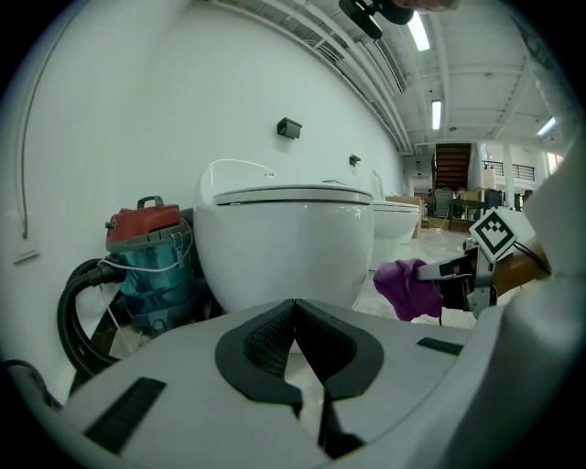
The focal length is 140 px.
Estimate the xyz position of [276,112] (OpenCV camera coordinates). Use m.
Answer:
(-0.123, -0.998, 0.934)

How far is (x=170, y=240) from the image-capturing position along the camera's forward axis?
353 millimetres

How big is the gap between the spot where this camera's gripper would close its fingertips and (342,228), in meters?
0.126

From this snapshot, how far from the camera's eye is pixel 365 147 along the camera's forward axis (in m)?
1.974

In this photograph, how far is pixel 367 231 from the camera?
233 mm

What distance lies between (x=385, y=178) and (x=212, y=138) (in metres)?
3.497

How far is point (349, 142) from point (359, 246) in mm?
2013

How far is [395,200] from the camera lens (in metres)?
1.963

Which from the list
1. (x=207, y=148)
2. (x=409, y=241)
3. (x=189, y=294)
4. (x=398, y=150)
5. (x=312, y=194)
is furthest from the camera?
(x=398, y=150)

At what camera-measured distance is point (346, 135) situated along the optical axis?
5.180 feet

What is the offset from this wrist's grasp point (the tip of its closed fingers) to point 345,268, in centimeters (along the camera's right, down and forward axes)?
(8.2, 0.7, 11.1)

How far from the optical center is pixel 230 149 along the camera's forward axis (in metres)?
0.784

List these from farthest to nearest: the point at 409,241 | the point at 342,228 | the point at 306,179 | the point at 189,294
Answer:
the point at 409,241 → the point at 306,179 → the point at 189,294 → the point at 342,228

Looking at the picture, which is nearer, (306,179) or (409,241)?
(306,179)

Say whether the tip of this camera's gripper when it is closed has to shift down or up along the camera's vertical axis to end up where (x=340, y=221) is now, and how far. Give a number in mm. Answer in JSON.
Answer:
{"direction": "up", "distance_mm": 70}

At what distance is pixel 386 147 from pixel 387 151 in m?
0.108

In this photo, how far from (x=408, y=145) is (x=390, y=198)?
3.212 m

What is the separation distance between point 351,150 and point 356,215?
1.978 m

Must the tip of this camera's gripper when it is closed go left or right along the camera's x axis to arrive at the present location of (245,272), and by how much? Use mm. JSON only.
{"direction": "left", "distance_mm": 87}

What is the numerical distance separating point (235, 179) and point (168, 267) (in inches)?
16.20

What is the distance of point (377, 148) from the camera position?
7.720 ft

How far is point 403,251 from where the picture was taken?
122.7 centimetres

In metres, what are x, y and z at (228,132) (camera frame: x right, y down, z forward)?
(-0.416, -0.660, 0.750)

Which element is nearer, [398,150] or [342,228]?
[342,228]

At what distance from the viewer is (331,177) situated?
1.456 meters

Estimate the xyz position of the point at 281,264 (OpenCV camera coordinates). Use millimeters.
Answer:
(-15, 47, 204)
